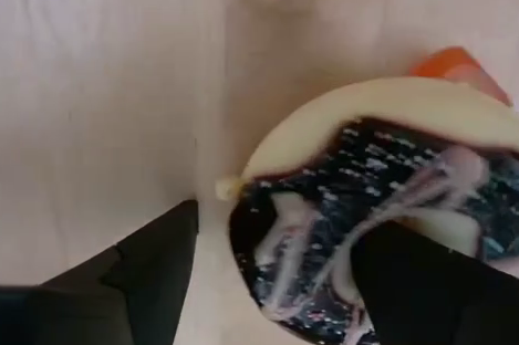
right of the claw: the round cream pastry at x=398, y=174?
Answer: Yes.
